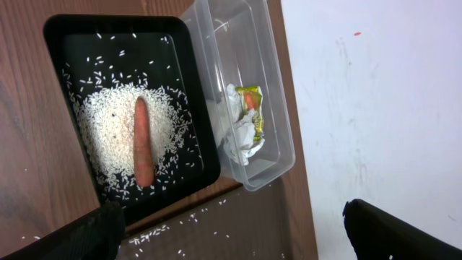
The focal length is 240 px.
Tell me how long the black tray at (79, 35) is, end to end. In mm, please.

Estimated 277 mm.

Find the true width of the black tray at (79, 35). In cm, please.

18.6 cm wide.

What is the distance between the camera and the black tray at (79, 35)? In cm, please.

30.6 cm.

